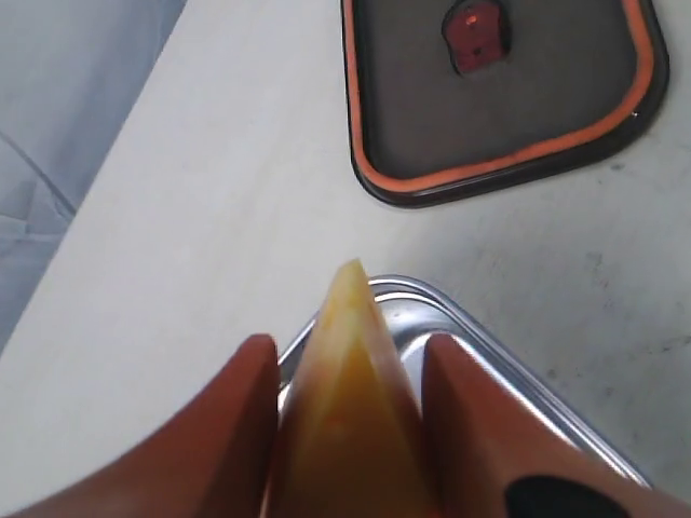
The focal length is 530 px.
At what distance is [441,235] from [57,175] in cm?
41.2

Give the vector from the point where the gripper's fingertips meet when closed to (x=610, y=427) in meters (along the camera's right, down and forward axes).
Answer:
(0.100, 0.041, 0.085)

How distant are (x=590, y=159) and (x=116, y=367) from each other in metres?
0.32

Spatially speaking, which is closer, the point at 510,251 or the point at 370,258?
the point at 510,251

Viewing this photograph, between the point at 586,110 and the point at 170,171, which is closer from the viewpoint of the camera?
the point at 586,110

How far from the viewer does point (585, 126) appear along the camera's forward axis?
23.6 centimetres

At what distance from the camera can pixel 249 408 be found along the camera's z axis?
0.293 feet

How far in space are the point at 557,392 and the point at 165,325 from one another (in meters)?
0.24

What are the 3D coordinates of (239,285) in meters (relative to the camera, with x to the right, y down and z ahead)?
(-0.065, 0.031, 0.328)

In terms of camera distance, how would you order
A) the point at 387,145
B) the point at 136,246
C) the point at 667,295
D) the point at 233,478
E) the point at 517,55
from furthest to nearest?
the point at 136,246
the point at 387,145
the point at 517,55
the point at 667,295
the point at 233,478

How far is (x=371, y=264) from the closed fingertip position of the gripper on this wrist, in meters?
0.16

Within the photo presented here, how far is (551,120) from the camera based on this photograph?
0.805 feet

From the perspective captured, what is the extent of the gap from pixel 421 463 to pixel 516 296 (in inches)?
6.38

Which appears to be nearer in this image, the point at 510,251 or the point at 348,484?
the point at 348,484

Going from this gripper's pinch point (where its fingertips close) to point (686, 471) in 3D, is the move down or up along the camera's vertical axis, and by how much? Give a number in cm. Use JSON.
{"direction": "down", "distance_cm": 5.1}

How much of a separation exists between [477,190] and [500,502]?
20.5 centimetres

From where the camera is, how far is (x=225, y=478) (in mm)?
73

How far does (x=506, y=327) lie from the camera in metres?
0.24

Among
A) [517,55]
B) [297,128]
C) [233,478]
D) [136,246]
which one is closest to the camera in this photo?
[233,478]

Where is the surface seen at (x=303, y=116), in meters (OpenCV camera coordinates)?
(-0.026, -0.077, 0.342)

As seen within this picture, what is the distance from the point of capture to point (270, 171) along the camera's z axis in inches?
13.51

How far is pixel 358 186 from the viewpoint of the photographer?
0.30m

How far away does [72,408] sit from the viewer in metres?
0.37

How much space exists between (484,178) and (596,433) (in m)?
0.12

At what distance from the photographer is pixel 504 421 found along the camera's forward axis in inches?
3.20

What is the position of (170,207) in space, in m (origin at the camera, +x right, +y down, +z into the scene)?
(-0.126, -0.020, 0.386)

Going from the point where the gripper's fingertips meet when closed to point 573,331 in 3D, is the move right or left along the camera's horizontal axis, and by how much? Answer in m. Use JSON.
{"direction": "right", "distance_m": 0.093}
